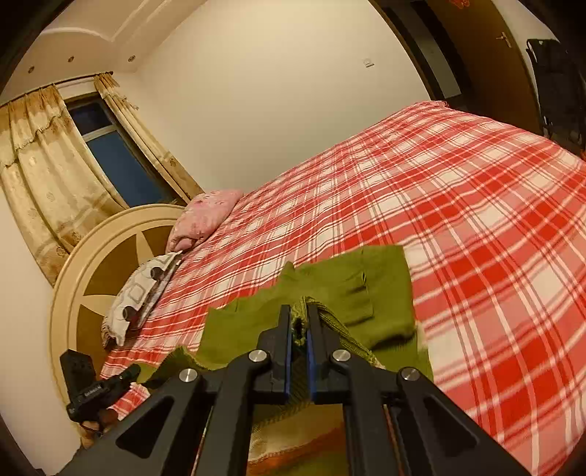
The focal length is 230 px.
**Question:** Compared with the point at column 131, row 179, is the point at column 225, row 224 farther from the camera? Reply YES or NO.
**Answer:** NO

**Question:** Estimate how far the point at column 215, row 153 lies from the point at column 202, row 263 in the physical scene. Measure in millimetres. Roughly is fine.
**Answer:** About 1540 millimeters

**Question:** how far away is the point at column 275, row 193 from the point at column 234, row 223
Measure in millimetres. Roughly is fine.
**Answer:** About 252 millimeters

